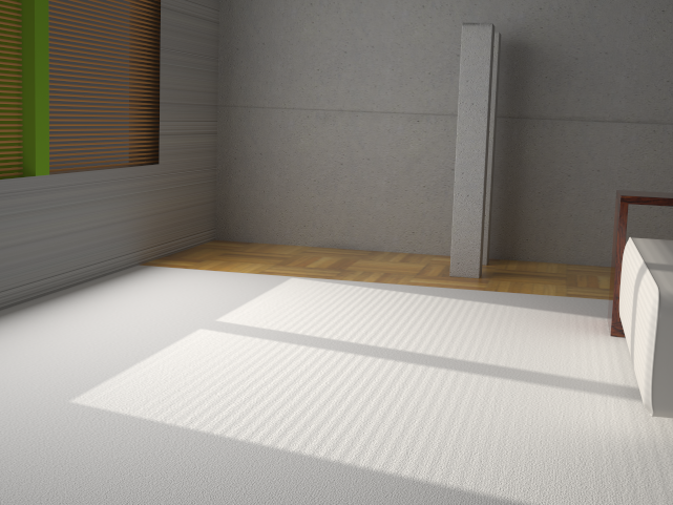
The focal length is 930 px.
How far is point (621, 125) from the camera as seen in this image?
22.2 feet

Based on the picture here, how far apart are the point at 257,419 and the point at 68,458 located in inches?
26.0

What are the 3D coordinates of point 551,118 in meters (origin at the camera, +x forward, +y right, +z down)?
(6.87, 1.62, -1.01)

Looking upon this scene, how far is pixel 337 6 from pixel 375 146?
112cm

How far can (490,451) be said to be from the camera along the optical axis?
117 inches

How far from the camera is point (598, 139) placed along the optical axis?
22.3 feet

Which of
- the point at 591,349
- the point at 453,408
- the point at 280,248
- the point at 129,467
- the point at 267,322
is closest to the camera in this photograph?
the point at 129,467

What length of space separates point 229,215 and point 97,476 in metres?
4.97

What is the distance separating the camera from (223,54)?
24.4 feet

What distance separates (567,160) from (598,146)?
9.9 inches

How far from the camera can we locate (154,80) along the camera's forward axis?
654cm

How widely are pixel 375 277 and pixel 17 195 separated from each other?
2.31 meters

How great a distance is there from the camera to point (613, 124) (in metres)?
6.77

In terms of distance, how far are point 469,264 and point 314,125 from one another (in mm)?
1885

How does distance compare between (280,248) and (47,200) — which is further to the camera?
(280,248)

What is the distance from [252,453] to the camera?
2.93m

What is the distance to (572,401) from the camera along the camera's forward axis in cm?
353

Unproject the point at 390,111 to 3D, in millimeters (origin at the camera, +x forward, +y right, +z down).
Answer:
(7163, 417, -1092)

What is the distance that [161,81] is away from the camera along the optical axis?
6459 mm

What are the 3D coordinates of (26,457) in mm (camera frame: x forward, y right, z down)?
(2860, -925, 612)

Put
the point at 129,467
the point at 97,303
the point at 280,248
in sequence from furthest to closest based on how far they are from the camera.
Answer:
the point at 280,248 → the point at 97,303 → the point at 129,467

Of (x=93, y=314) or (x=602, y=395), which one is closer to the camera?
(x=602, y=395)

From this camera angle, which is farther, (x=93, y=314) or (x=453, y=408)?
(x=93, y=314)
